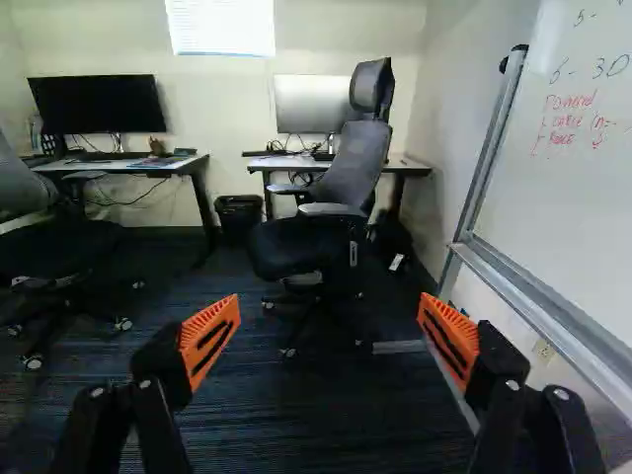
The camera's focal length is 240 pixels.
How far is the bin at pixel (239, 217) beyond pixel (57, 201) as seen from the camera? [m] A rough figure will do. about 0.8 m
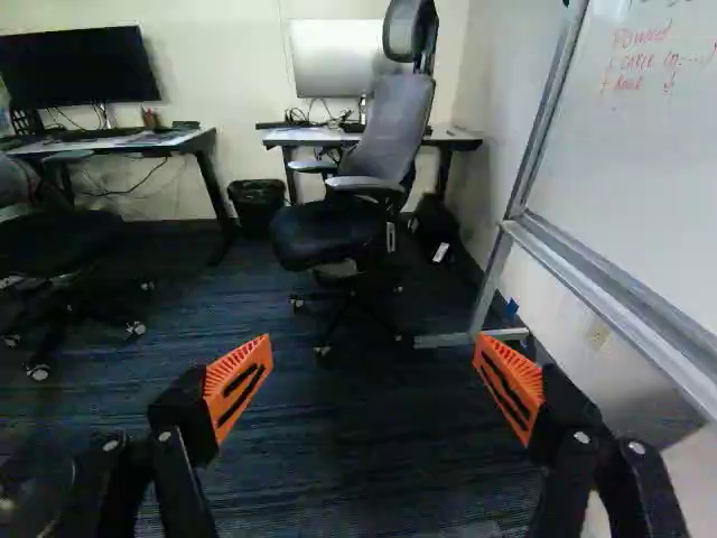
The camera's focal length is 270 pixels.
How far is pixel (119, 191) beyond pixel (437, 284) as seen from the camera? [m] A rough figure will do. about 0.3 m
